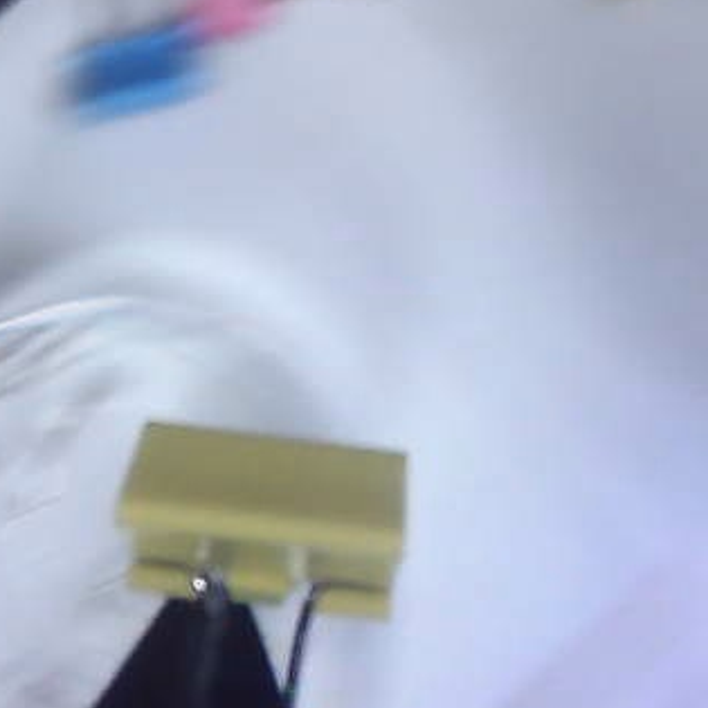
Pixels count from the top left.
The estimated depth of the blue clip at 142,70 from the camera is 22 cm.
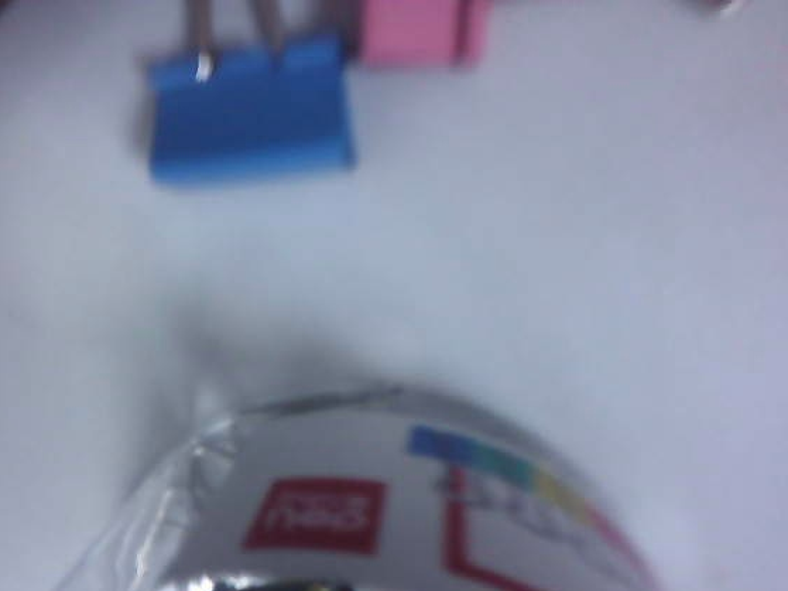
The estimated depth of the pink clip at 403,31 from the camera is 7 cm.
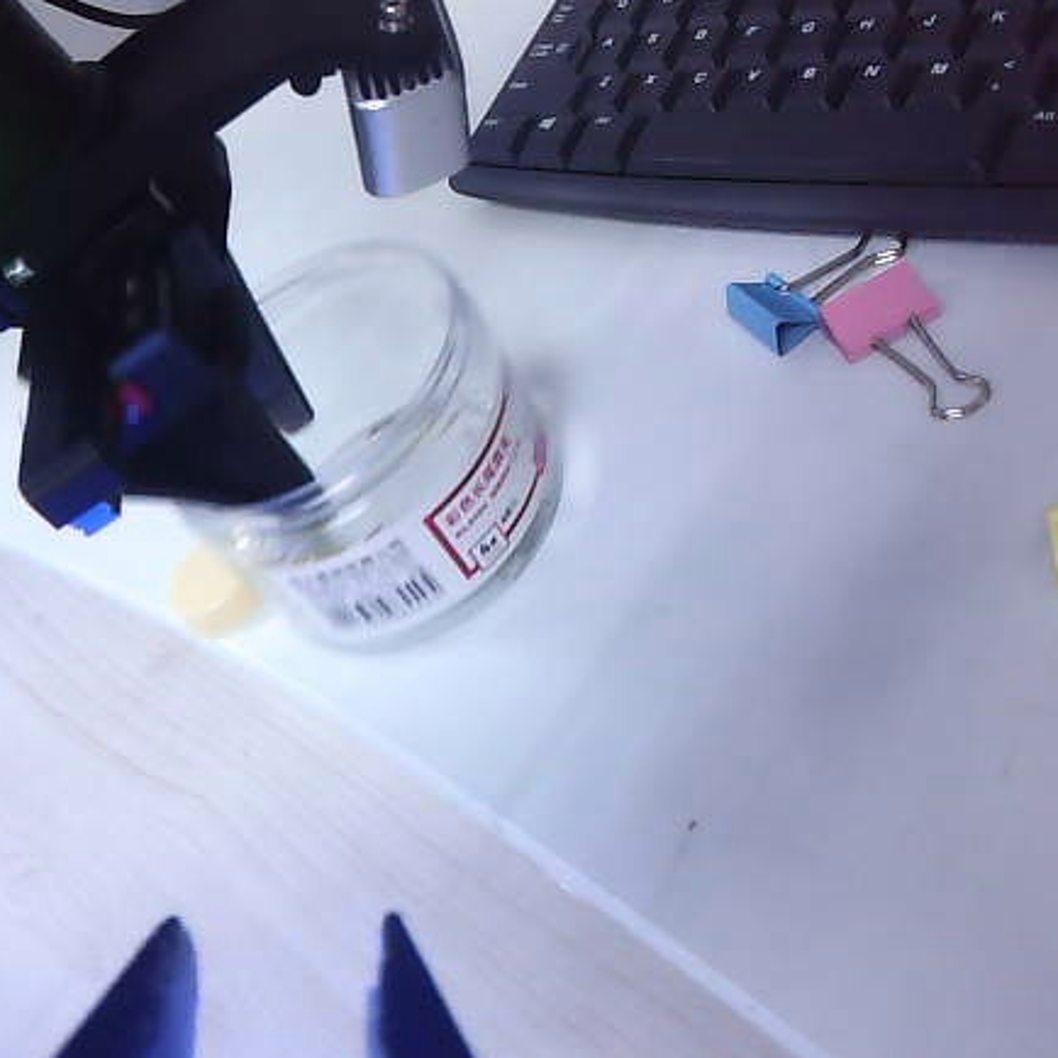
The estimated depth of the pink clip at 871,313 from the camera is 29 cm.
